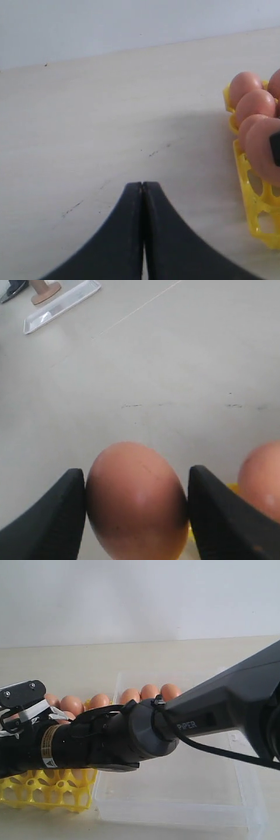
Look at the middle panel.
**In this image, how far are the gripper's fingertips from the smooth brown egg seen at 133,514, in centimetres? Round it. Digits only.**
2

